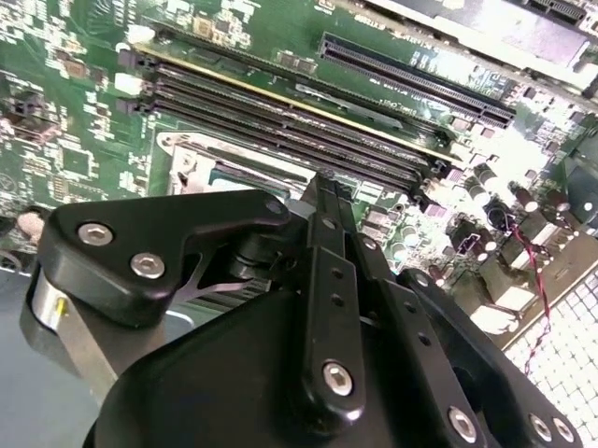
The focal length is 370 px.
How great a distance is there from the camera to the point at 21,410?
7.07 inches

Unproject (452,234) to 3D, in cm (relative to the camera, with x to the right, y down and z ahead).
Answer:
(8.8, 0.7, 20.9)

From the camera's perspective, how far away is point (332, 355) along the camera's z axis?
0.066m

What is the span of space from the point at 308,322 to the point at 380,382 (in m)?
0.020

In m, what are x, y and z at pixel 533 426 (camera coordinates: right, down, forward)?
(0.049, 0.042, 0.075)

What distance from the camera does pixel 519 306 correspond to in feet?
0.652

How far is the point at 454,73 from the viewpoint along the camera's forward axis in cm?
15.9

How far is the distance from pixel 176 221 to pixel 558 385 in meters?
0.351

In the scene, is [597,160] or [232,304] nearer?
[597,160]

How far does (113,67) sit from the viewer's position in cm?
16.6

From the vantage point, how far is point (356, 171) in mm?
186

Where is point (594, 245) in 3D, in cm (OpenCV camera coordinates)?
(14.0, 1.1, 17.3)

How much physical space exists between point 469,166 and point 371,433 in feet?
0.510

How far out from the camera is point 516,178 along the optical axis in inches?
7.36

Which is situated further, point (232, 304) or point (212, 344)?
point (232, 304)

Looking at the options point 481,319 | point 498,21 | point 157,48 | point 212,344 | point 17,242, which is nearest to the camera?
point 212,344

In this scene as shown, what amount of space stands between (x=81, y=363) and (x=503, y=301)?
0.654ft

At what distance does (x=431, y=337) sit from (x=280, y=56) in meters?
0.130

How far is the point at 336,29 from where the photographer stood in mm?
153

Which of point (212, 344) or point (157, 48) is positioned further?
point (157, 48)

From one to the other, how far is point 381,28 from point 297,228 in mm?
95

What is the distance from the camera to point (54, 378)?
19.5 centimetres

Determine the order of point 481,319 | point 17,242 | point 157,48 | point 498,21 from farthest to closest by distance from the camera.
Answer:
point 17,242 > point 481,319 > point 157,48 > point 498,21
